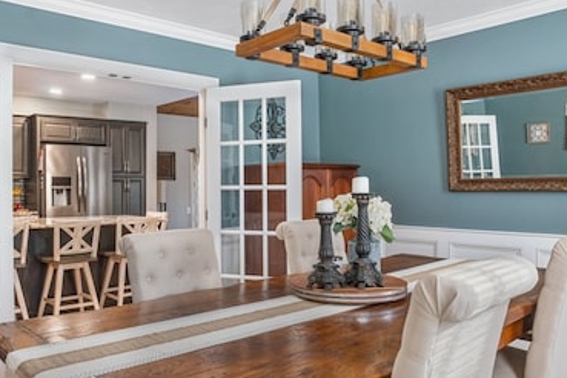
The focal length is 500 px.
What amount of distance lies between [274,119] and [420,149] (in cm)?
126

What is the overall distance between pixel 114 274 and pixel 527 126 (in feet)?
13.0

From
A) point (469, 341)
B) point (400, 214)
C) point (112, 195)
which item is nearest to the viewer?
point (469, 341)

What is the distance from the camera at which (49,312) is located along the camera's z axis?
4.60 meters

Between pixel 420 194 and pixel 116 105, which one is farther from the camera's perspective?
pixel 116 105

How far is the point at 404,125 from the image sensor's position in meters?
4.30

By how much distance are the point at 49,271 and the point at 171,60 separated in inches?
87.9

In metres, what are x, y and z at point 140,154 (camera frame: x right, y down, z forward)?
(-2.04, -0.49, 6.91)

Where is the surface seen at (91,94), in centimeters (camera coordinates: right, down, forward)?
(-242, -119, 607)

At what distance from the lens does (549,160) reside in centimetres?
356

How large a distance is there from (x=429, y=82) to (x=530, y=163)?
1.01 m

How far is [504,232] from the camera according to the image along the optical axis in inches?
148

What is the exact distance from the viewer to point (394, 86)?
4350 millimetres

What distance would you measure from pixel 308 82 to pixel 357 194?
2.83 metres

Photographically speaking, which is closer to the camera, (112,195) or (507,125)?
(507,125)

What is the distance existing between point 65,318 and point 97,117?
5.55 m

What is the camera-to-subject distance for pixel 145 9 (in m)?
3.34

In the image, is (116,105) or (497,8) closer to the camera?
(497,8)

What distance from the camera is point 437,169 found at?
412cm

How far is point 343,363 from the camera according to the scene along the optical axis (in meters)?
1.34

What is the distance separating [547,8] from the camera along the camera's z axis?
11.5ft

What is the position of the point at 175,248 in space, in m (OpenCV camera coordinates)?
(-0.50, 0.27, 2.25)

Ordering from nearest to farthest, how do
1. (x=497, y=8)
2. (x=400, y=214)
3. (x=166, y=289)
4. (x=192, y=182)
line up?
(x=166, y=289) → (x=497, y=8) → (x=400, y=214) → (x=192, y=182)
